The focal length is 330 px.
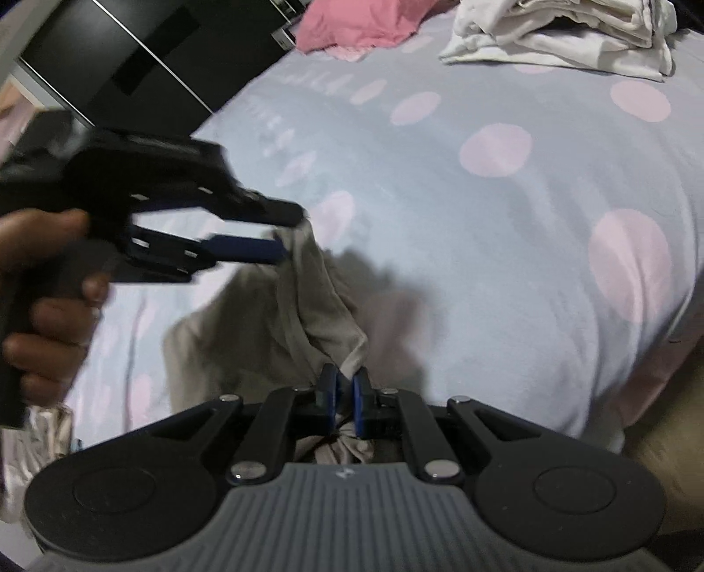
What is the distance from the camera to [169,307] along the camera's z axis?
1.379 ft

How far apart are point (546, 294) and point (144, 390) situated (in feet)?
1.434

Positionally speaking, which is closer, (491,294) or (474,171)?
(491,294)

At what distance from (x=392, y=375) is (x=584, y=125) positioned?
24.5 cm

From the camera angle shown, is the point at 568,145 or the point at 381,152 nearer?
the point at 568,145

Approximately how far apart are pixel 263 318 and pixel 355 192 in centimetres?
15.8

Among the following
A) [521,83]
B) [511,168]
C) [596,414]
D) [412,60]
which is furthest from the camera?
[412,60]

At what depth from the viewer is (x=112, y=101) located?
1.662 metres

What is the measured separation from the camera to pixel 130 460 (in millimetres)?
50

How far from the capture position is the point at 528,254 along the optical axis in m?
0.175

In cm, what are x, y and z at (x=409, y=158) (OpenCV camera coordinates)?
(5.7, -12.6, 28.4)

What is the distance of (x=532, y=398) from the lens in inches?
5.48

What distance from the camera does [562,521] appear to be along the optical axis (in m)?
0.036

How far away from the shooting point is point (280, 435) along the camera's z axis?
0.222ft

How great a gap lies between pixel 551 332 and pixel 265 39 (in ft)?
8.505

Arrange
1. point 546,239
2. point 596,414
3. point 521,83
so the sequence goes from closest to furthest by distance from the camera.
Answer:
point 596,414 < point 546,239 < point 521,83

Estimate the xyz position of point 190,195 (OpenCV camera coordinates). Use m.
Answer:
(-0.077, -0.048, 0.142)

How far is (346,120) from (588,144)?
0.322m

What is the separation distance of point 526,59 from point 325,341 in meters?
0.362

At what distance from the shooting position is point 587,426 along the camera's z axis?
4.77 inches

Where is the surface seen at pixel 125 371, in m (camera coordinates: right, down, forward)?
(-0.342, 0.119, 0.412)

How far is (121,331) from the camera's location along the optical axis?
0.507m

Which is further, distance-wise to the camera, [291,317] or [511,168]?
[511,168]
